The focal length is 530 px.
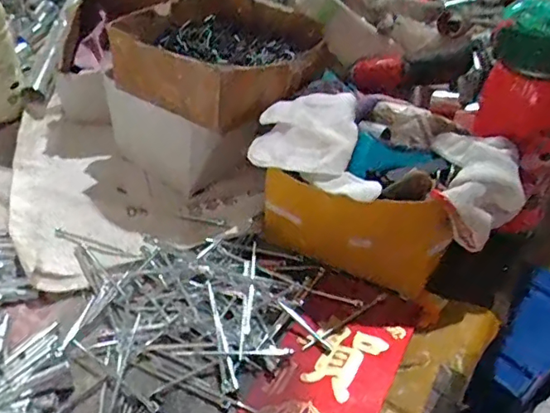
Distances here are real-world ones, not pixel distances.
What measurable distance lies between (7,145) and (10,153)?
1.8cm

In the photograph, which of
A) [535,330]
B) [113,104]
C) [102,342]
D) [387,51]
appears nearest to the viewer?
[102,342]

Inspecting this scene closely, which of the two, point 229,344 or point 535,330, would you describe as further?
point 535,330

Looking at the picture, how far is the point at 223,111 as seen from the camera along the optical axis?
0.456 m

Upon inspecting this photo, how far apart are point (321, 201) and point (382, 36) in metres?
0.290

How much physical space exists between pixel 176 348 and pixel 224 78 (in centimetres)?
22.0

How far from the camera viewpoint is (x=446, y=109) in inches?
25.10

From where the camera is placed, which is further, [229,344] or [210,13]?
[210,13]

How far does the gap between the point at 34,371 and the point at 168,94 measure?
9.99 inches

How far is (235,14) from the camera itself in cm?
58.5

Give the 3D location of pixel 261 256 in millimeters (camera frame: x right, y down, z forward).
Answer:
(-12, 45, 476)

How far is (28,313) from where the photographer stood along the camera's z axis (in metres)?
0.436

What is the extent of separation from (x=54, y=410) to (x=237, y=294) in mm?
156

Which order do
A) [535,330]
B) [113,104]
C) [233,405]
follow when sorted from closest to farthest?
[233,405], [113,104], [535,330]

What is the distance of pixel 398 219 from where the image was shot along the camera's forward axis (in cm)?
40.9

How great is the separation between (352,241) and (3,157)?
1.318ft

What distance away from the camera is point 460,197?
40.1 cm

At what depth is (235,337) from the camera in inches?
16.04

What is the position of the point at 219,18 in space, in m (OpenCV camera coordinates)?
(-0.061, -0.206, 0.581)

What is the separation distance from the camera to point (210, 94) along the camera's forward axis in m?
0.445

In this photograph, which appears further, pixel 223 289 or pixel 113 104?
pixel 113 104

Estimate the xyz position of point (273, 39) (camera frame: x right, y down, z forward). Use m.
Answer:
(-0.001, -0.175, 0.555)

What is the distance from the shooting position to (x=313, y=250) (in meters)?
0.480
